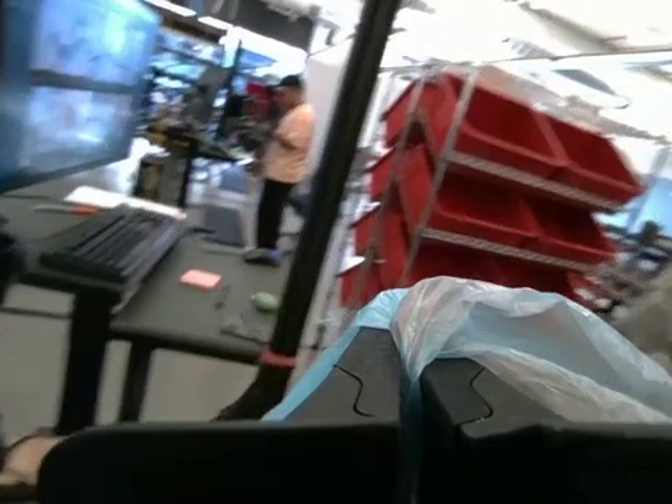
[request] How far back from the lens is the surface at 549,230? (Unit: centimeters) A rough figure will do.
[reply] Approximately 209 cm.
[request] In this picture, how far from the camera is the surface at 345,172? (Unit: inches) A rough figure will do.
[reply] Approximately 21 in.
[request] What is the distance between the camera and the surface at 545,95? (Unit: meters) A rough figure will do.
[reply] Approximately 2.15 m.
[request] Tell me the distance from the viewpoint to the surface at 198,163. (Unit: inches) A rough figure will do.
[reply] Approximately 135 in.
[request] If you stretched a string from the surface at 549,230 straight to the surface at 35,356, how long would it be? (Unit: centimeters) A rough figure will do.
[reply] Approximately 243 cm.
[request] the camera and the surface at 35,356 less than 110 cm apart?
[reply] No.
